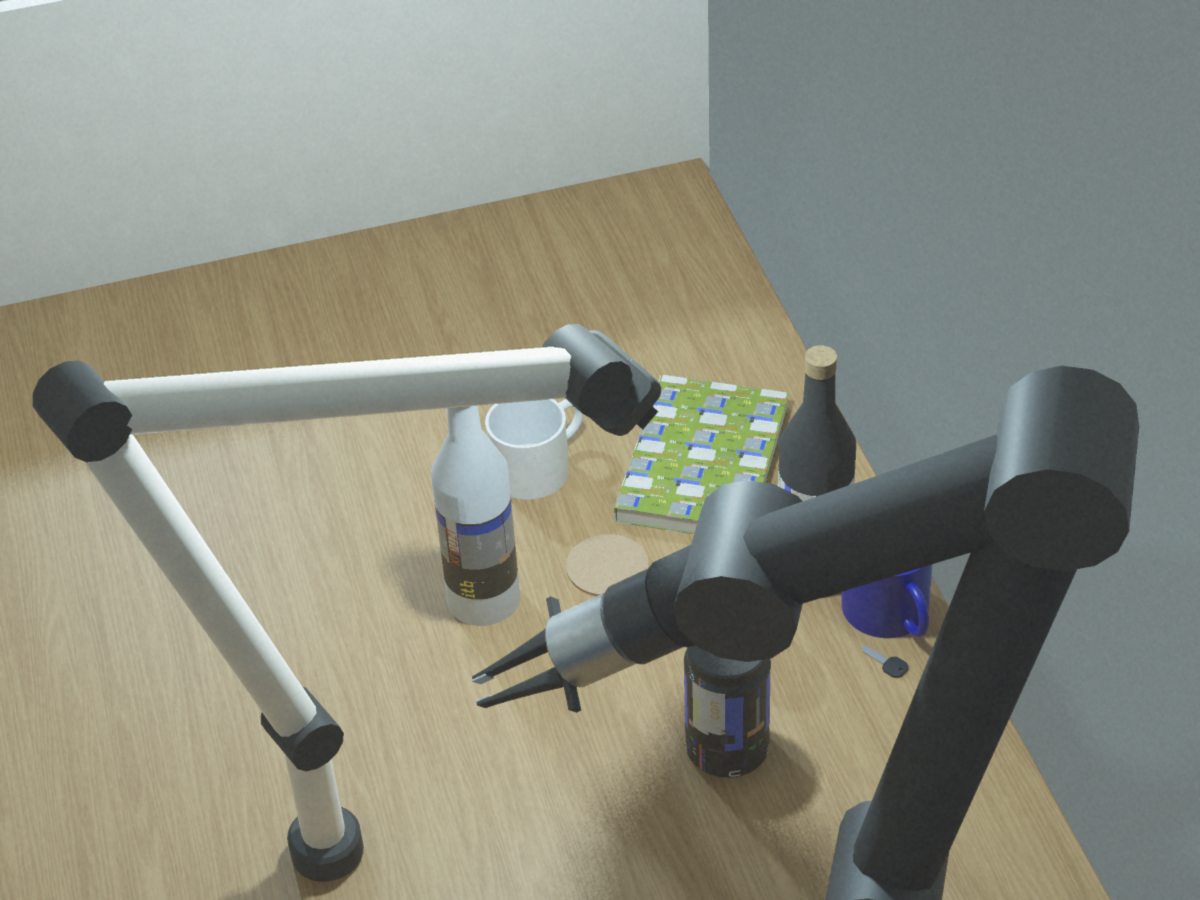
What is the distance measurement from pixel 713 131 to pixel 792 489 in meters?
1.88

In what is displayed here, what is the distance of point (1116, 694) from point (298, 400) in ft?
5.61

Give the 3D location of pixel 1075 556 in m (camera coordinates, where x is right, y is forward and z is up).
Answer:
(0.323, 1.552, -0.072)

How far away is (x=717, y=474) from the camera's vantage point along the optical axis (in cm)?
245.3

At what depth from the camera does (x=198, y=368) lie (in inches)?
104.11

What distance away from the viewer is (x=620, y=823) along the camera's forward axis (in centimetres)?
215.4

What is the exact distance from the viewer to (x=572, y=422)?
2510 millimetres

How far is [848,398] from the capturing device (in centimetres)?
352.0

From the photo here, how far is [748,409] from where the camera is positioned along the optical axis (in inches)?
99.39

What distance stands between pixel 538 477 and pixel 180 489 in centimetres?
39.8

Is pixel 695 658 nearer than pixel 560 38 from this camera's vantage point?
Yes

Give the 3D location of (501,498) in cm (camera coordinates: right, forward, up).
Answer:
(-9.6, 223.4, -4.7)

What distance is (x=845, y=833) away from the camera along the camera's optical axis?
1.95m

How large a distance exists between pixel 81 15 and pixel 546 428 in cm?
68.5

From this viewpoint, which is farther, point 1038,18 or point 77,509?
point 1038,18

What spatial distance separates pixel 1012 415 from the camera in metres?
1.57

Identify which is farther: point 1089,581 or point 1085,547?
point 1089,581
